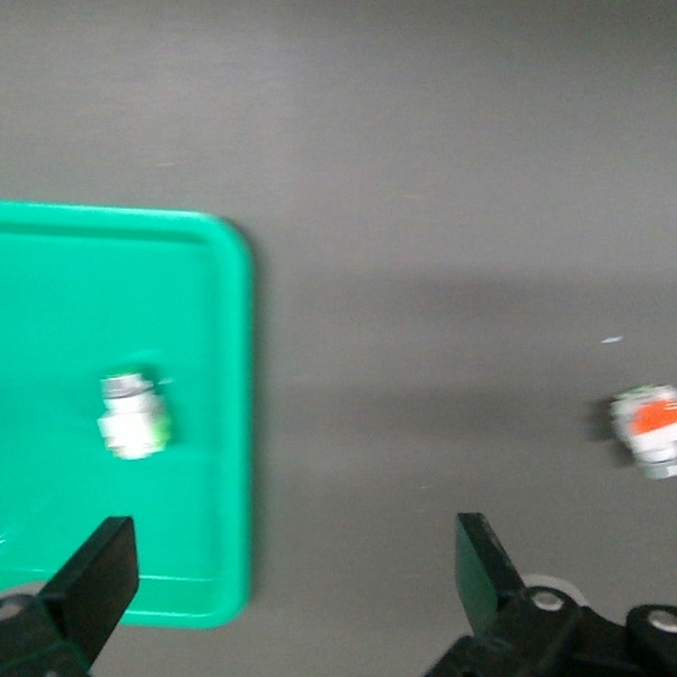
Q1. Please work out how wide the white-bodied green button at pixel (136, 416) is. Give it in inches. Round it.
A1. I'd estimate 2 in.

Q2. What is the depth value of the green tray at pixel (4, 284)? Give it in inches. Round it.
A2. 15 in or so.

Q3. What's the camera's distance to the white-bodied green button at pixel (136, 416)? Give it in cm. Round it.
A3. I'd say 38 cm.

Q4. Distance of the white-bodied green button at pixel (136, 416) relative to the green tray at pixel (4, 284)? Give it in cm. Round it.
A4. ~14 cm

